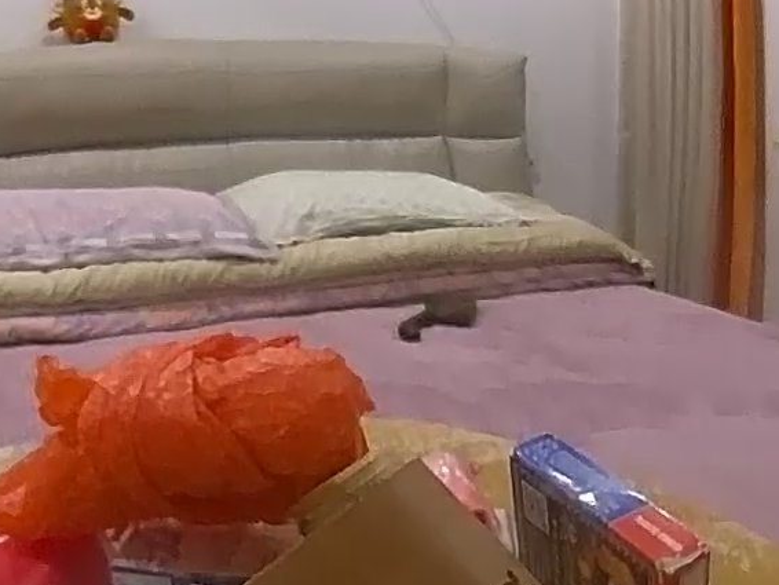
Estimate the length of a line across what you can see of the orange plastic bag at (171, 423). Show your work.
Actual size ≈ 5.4 cm
Edges: (166, 344), (178, 519)
Size in the image = √((178 − 166)² + (519 − 344)²) = 175 px
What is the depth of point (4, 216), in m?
1.628
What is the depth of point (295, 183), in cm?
191.9
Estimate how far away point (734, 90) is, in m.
2.281
